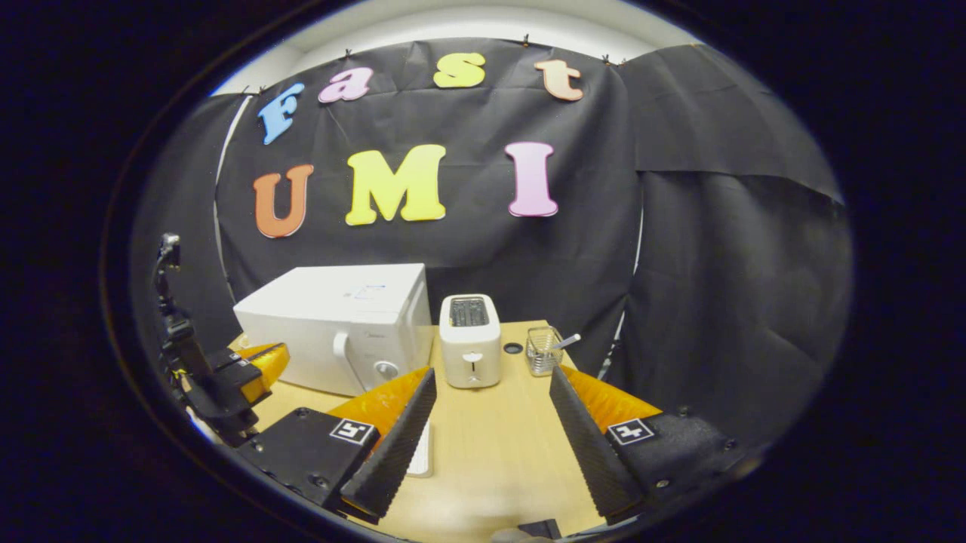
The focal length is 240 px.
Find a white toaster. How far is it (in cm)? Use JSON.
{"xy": [468, 311], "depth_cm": 53.9}
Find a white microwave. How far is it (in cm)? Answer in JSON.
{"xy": [347, 311], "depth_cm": 34.7}
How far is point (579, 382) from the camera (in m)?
0.116
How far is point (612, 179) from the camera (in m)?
0.741
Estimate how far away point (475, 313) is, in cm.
53.1
